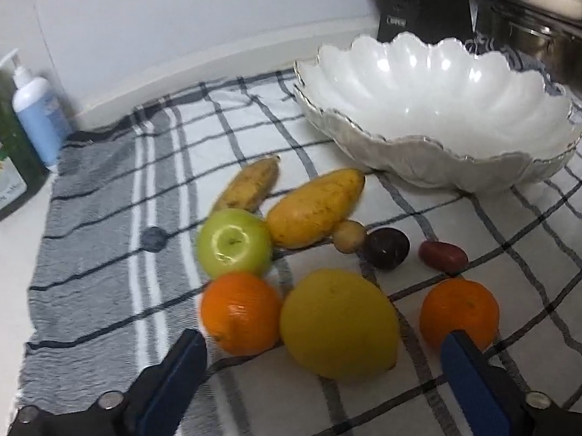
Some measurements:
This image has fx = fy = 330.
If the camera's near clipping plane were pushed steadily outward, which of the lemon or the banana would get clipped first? the lemon
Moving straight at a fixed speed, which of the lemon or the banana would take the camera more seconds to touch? the banana
